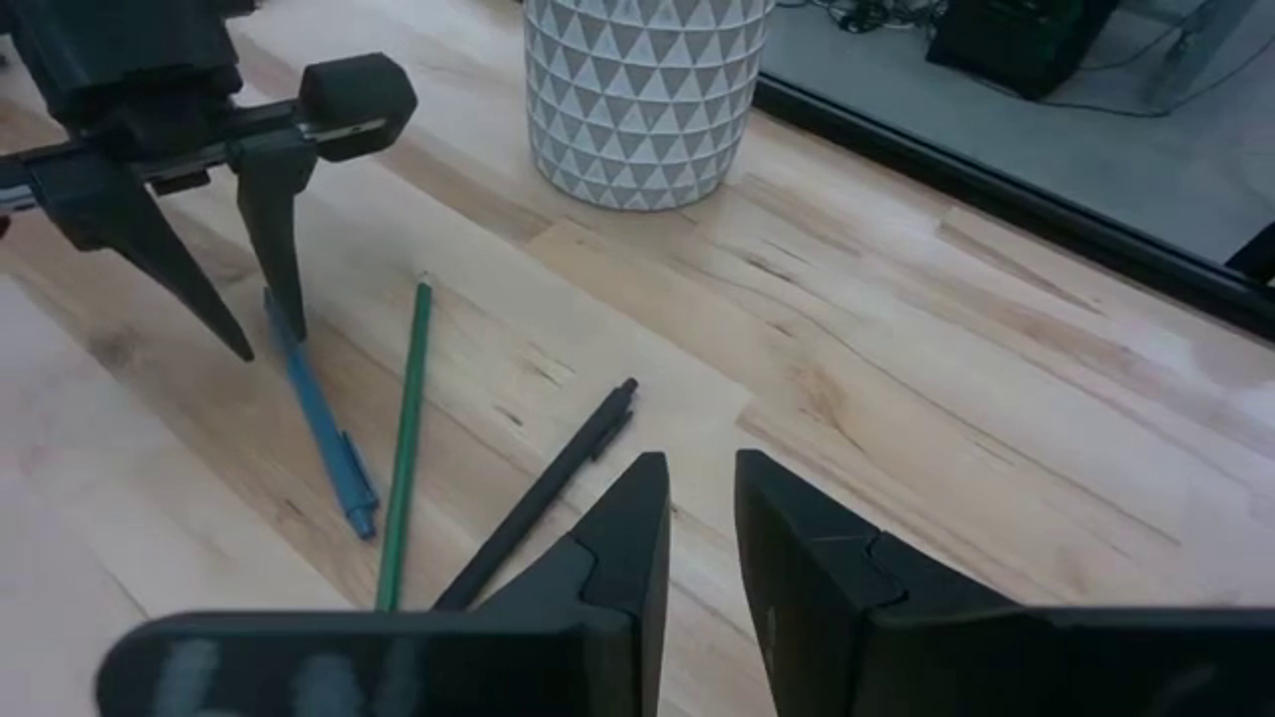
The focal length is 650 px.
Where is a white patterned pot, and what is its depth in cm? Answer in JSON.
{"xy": [640, 62], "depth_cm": 30.9}
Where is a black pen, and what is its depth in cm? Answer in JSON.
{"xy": [612, 415], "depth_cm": 28.0}
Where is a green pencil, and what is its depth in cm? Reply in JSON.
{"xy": [413, 375], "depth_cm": 28.9}
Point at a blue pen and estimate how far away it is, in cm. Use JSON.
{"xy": [343, 461], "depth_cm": 25.7}
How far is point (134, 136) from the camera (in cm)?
23.1
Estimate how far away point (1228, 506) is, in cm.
29.0
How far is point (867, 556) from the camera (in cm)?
6.8
